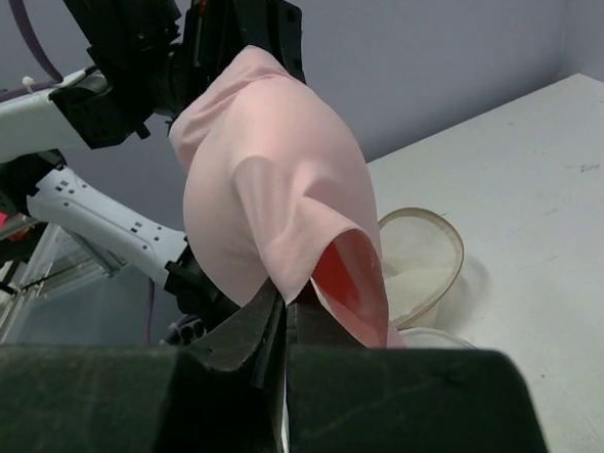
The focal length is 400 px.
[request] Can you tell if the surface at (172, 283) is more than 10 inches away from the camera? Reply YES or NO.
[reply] YES
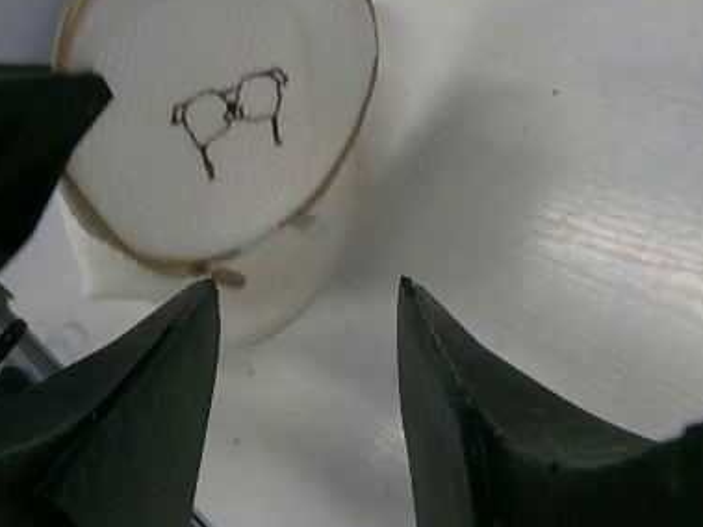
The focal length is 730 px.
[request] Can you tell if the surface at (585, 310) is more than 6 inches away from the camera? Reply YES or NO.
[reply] YES
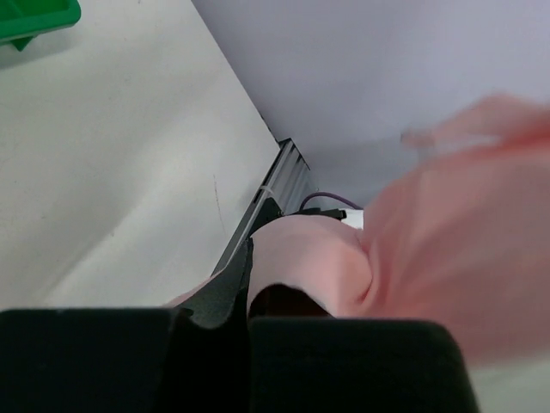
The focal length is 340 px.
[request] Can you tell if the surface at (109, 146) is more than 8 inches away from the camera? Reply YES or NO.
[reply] YES
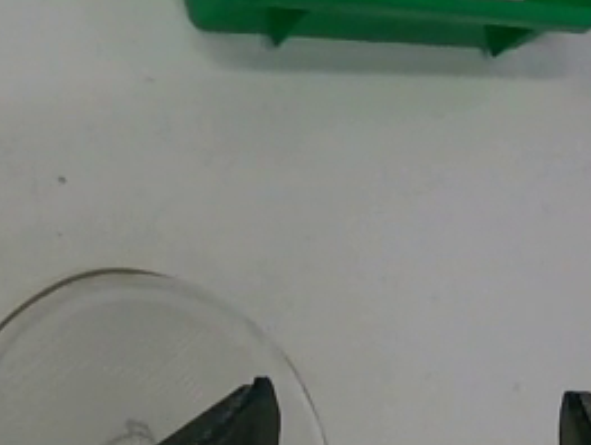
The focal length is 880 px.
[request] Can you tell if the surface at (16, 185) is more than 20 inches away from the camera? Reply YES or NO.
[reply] NO
